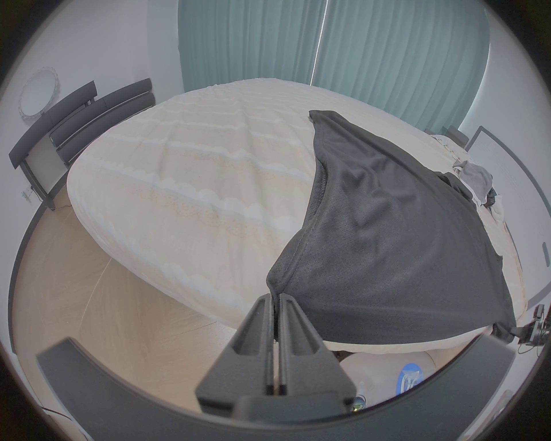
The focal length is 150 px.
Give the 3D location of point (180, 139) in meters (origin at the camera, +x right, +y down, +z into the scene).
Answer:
(-0.149, -0.128, 0.195)

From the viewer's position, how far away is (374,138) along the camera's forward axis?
0.269m

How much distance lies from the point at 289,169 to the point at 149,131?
0.286 meters

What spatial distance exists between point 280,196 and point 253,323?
0.376 feet

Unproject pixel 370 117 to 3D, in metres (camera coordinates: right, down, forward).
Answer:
(0.414, -0.443, 0.489)

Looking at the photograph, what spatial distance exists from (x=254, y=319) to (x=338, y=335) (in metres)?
0.079

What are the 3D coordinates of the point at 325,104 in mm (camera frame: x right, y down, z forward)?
(192, -439, 459)

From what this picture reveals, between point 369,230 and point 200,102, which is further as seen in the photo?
point 200,102

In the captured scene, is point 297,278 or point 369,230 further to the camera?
point 369,230

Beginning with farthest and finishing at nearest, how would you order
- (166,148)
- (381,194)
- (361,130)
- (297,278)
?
1. (361,130)
2. (166,148)
3. (381,194)
4. (297,278)

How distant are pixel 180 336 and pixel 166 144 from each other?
549mm

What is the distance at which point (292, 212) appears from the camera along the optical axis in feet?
0.455

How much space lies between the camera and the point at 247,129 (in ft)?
0.733

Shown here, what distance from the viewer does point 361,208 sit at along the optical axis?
0.138 m

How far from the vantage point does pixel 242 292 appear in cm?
10.1

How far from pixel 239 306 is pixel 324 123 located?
1.157 ft

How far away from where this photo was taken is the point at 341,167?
6.55 inches

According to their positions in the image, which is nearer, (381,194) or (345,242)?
(345,242)

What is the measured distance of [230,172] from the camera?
159mm

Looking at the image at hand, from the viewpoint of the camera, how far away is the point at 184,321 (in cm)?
40.7

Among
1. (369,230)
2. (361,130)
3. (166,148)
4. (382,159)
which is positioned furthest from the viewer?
(361,130)

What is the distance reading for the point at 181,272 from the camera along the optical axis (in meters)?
0.107

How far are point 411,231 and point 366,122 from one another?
1.527ft
